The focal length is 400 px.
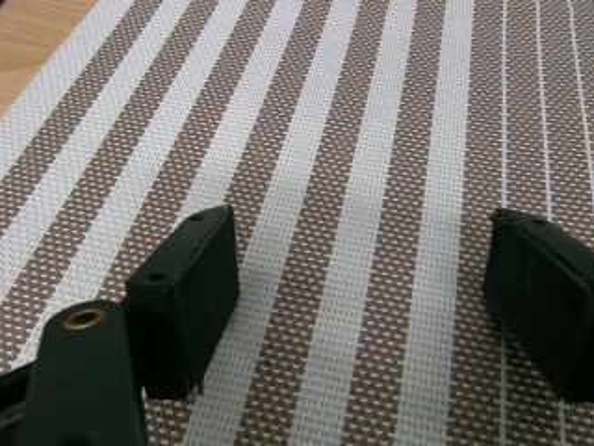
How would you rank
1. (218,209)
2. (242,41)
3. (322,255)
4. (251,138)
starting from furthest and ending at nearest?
1. (242,41)
2. (251,138)
3. (322,255)
4. (218,209)

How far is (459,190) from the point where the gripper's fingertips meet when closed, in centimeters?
3.6

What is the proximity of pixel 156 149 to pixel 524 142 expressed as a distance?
11.9 centimetres

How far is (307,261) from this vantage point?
110 millimetres

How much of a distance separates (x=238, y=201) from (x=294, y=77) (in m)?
0.05

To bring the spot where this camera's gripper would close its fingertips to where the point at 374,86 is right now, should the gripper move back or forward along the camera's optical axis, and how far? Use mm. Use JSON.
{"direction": "forward", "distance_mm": 29}

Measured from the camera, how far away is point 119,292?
0.11 m

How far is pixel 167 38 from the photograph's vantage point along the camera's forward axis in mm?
158

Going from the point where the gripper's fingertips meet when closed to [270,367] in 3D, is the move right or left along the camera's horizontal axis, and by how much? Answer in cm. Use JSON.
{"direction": "left", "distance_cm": 2.4}

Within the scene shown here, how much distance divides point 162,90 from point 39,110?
0.133 ft

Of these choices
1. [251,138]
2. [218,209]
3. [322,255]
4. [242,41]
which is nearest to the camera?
[218,209]

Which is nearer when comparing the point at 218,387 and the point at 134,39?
the point at 218,387

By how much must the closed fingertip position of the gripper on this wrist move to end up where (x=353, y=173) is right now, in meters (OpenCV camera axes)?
(0.000, -0.022, 0.012)

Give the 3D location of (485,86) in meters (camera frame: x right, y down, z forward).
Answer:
(0.067, -0.049, 0.139)

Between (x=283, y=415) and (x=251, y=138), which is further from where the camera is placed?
(x=251, y=138)

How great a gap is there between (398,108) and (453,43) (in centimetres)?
4.2

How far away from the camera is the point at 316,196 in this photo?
0.394 feet

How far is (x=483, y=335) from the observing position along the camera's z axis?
97mm

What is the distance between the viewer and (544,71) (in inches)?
5.55

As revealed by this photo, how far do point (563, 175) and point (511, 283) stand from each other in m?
0.06

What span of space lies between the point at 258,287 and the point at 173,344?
42 millimetres

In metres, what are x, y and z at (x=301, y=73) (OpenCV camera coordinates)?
(0.002, -0.054, 0.145)

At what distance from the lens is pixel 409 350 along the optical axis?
0.10m

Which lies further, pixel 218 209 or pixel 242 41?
pixel 242 41

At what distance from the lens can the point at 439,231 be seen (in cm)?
11.2

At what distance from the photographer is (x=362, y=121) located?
0.436 feet

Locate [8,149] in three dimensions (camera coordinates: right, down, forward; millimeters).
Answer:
(-91, -23, 134)
